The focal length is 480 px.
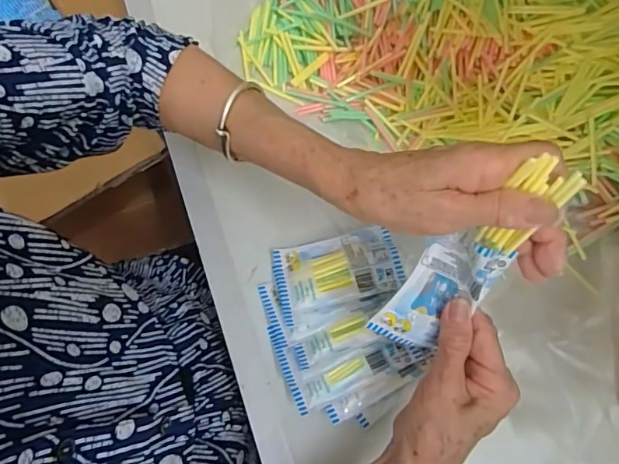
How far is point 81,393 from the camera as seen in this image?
0.29 meters

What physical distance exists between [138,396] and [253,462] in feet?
0.68

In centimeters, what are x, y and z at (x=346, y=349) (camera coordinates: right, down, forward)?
(2.9, 9.2, 37.9)

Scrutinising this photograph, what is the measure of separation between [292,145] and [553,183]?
5.83 inches

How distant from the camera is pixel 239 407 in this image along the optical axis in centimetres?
45.4

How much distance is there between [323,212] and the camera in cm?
43.9

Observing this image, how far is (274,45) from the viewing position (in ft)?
1.60

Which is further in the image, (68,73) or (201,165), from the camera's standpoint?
(201,165)

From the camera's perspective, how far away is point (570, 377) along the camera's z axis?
0.37 meters

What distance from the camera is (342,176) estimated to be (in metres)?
0.28

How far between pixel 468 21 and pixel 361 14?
4.00 inches

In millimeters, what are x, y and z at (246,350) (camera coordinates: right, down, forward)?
(-54, 102, 415)

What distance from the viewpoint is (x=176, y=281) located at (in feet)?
1.78

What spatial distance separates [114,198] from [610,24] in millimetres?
735

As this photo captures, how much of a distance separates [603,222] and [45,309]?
17.37 inches

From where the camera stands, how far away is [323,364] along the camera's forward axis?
14.88 inches

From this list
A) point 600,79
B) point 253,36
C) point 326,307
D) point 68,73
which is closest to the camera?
point 68,73

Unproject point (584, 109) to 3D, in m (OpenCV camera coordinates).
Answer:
(0.252, -0.112, 0.443)

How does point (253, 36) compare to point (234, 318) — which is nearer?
point (234, 318)

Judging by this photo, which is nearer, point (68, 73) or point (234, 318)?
point (68, 73)

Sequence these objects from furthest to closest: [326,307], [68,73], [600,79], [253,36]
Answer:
[253,36], [600,79], [326,307], [68,73]

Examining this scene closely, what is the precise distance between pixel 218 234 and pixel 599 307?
32.5cm

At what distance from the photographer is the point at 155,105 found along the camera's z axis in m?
0.34
